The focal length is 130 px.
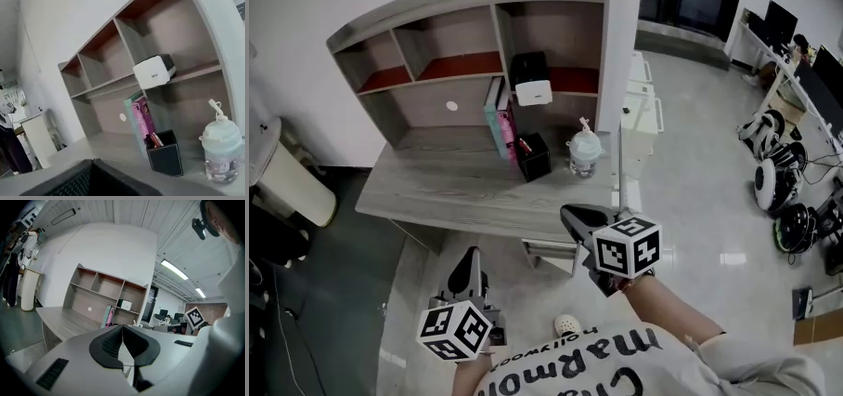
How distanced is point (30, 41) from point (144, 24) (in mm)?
1872

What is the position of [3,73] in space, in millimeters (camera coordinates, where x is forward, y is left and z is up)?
(3264, 3878, 849)

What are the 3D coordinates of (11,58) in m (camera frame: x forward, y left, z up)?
(2.894, 3.133, 1.180)

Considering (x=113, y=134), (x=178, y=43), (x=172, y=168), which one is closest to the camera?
(x=172, y=168)

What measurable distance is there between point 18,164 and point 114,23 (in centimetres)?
194.1

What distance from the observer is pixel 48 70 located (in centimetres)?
138.4

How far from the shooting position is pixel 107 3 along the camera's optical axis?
57.1cm

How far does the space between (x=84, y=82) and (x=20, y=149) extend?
1.423 metres

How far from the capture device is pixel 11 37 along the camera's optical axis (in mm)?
2141

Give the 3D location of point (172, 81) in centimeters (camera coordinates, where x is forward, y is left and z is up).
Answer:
(38.8, -14.7, 4.6)

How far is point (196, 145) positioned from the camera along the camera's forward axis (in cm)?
47.1

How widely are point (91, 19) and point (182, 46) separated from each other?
517 millimetres

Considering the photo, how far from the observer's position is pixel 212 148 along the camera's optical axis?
0.271 metres

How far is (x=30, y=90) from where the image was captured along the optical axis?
2558mm

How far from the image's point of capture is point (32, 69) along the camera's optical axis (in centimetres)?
188.2

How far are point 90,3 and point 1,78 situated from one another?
4078 mm

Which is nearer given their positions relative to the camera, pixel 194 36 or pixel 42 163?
pixel 194 36

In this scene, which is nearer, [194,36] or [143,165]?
[194,36]

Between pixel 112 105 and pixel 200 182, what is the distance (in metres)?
0.601

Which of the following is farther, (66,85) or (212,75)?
(66,85)

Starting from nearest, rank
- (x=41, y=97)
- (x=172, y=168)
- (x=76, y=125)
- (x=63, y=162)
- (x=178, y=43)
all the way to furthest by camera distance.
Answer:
(x=172, y=168), (x=178, y=43), (x=63, y=162), (x=76, y=125), (x=41, y=97)

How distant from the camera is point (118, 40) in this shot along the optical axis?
24.29 inches

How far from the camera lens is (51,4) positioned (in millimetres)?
885
